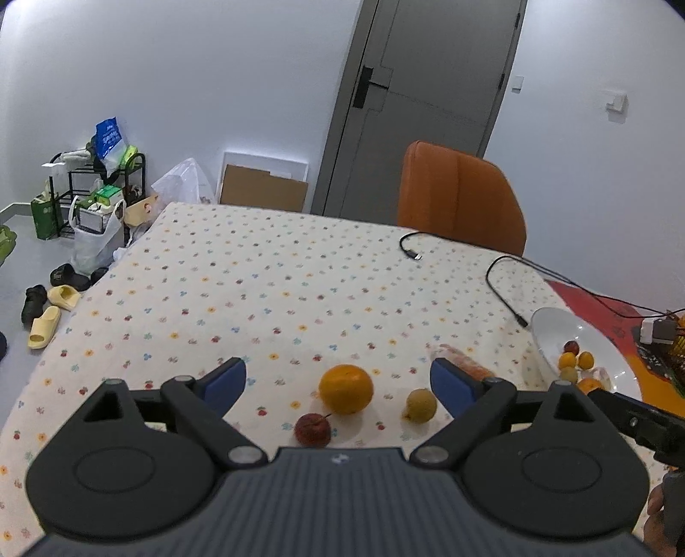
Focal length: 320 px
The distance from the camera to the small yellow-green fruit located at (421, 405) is 22.1 cm.
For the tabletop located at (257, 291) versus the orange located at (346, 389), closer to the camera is the orange.
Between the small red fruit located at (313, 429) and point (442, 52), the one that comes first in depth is the small red fruit located at (313, 429).
